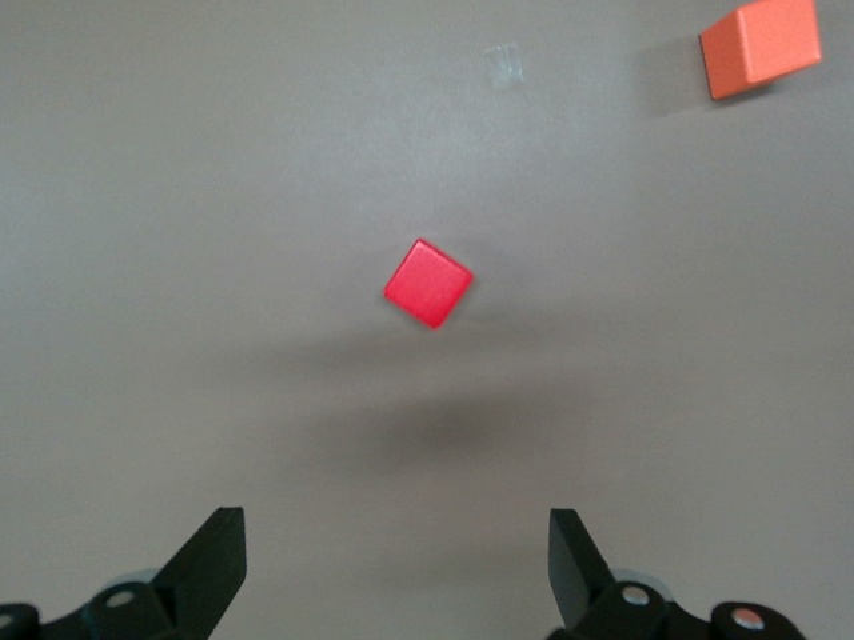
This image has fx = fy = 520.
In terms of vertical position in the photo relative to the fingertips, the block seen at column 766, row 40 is further up.
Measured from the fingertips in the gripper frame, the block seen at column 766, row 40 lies 9.2 inches to the right, 9.3 inches up and 7.9 inches forward.
